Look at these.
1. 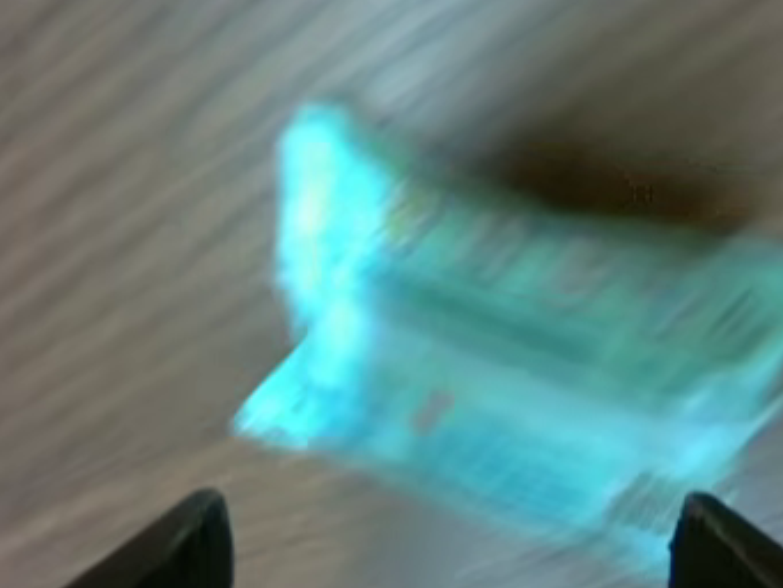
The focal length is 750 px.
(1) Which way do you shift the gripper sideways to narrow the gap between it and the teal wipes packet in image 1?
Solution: Right.
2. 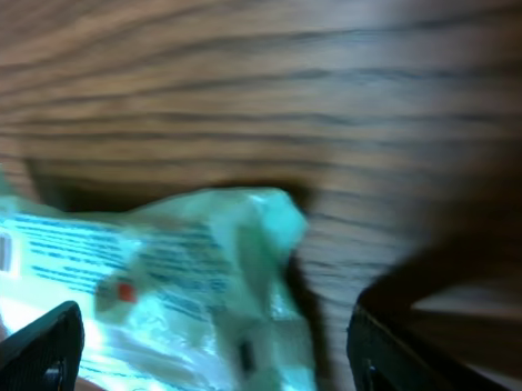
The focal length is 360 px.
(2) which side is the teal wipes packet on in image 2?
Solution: Left.
